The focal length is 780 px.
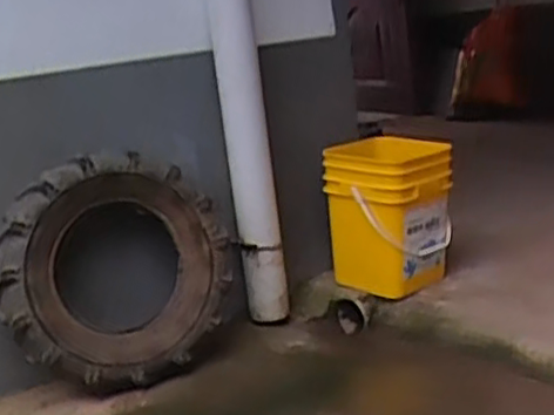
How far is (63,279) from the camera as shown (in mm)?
1574

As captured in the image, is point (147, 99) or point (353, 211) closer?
point (147, 99)

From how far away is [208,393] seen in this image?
165.1 centimetres

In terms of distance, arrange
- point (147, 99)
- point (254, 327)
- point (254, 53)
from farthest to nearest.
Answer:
point (254, 327) > point (254, 53) > point (147, 99)

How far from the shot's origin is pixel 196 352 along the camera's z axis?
1.679 meters

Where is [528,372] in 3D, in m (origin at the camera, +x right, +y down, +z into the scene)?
(0.503, 0.329, 1.557)

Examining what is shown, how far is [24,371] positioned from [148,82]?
24.94 inches

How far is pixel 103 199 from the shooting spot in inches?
62.46

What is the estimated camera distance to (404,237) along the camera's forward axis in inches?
70.85

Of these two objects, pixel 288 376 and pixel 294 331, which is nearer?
pixel 288 376

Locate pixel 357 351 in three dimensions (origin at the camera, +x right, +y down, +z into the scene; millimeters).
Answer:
(186, 333, 1810)

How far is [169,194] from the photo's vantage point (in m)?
1.630

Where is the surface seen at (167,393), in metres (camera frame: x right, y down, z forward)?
(-0.227, 0.386, 1.629)

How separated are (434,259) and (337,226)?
0.909ft

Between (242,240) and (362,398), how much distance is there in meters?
0.453

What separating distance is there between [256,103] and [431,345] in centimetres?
65.1

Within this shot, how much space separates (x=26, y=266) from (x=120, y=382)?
1.001 feet

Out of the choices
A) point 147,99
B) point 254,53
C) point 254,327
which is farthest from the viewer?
point 254,327

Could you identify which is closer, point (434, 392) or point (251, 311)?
point (434, 392)

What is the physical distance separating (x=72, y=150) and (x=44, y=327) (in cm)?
35.4

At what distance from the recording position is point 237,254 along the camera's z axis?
1.749 meters

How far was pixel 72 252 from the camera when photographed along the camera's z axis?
1583 mm

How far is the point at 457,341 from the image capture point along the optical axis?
5.539 ft
